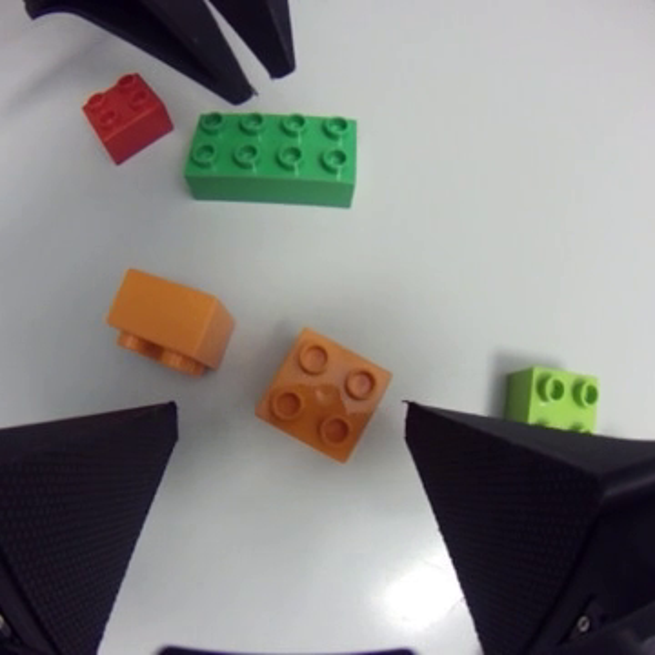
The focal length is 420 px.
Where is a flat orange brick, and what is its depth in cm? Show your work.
Location: (326, 393)
Edge pixels: (277, 369), (369, 420)
Size in the image = sqrt((369 - 277)**2 + (420 - 369)**2) = 105 px
Real size ~ 3.2 cm
Distance from the camera = focal length * real size / size in the image = 420 * 3.2 / 105 = 12.8 cm
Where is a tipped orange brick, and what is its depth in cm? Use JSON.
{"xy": [173, 322], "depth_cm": 11.6}
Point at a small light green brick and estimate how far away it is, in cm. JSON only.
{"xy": [552, 393], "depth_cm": 12.0}
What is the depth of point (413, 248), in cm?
15.5
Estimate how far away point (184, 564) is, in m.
0.12
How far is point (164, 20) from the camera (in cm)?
8.6
